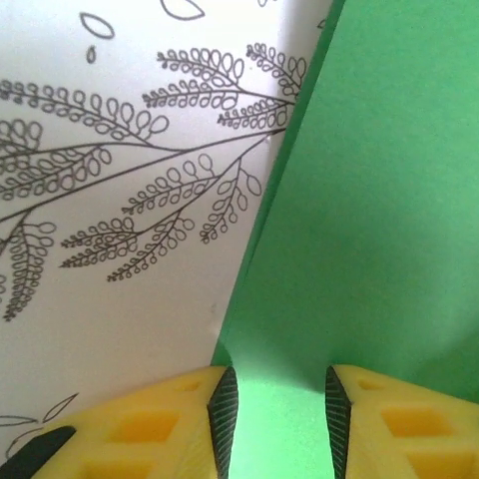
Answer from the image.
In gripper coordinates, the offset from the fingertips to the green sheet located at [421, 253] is 3.1 centimetres right, 3.2 centimetres up and 0.6 centimetres forward.
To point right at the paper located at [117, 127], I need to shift 2.6 centimetres left and 6.1 centimetres up.
